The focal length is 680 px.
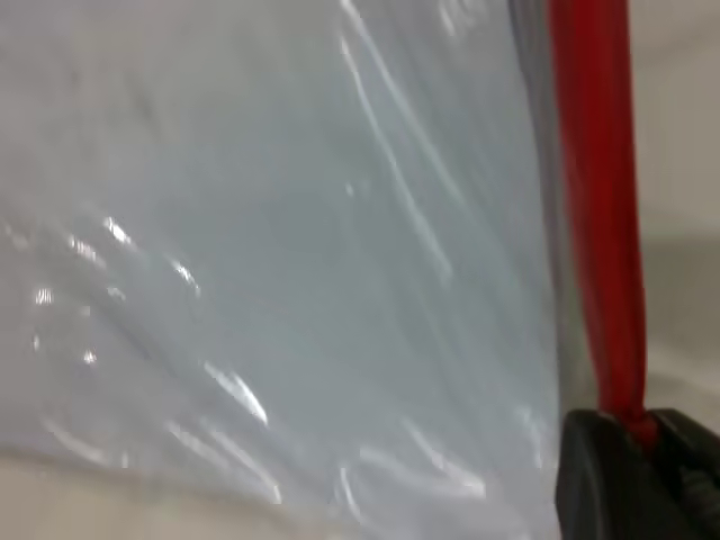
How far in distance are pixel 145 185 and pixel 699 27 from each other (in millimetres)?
167

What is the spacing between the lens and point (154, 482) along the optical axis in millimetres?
218

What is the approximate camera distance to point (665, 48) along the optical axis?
7.05 inches

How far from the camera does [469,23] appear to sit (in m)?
0.20

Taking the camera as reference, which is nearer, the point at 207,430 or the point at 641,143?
the point at 641,143

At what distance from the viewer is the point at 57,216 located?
233 millimetres

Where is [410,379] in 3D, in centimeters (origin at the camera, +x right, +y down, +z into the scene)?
(1.5, 2.7, 17.8)

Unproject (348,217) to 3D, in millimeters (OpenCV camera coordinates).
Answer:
(-2, -17, 203)

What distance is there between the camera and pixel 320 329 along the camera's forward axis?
0.667 ft

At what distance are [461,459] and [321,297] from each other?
6.2cm

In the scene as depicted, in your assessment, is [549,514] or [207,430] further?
[207,430]

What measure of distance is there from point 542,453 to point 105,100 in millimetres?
175

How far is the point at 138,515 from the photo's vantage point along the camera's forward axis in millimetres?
216

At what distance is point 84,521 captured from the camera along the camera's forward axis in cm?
22.3

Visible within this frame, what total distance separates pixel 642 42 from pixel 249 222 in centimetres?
12.1

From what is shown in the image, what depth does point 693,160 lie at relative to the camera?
175mm

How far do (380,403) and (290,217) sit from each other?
64 millimetres

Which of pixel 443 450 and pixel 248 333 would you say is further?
pixel 248 333

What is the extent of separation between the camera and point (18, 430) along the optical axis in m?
0.23

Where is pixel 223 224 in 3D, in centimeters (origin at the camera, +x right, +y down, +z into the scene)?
(-4.1, -1.6, 21.5)

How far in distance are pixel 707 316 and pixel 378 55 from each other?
4.51 inches
